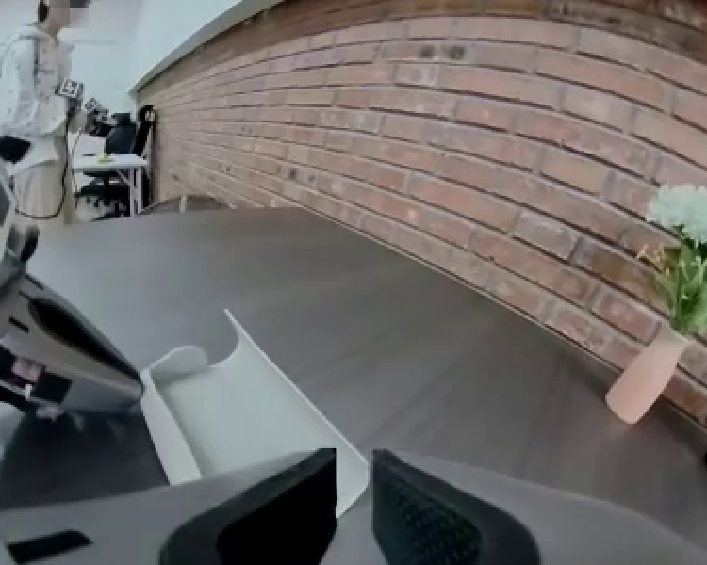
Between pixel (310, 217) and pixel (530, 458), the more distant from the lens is pixel (310, 217).
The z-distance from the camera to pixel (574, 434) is 228 millimetres.
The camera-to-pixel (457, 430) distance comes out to 218 millimetres.
